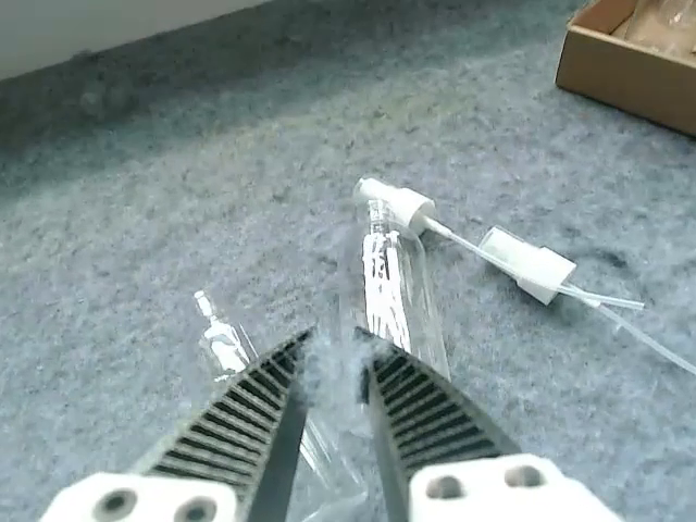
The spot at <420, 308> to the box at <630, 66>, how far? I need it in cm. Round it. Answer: 19 cm
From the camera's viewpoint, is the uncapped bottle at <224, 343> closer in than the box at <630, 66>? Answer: Yep
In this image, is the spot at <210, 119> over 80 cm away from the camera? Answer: Nope
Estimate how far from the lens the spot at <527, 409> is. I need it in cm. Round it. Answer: 20 cm
